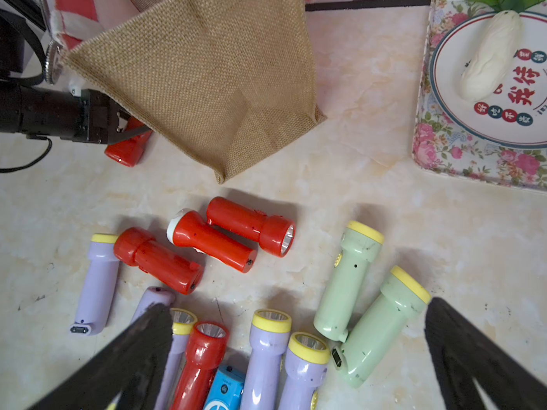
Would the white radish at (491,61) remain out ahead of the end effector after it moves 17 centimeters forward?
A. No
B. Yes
B

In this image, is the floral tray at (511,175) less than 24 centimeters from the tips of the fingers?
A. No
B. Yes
A

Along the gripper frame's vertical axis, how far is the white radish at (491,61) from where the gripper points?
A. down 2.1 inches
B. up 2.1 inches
B

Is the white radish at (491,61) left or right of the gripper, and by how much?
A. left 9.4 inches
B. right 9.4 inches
B

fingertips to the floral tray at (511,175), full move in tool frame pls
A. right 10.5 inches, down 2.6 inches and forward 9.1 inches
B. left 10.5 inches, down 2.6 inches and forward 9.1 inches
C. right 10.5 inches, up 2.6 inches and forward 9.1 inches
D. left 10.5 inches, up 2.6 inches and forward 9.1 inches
A

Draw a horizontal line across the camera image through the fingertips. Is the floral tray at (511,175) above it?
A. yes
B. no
A

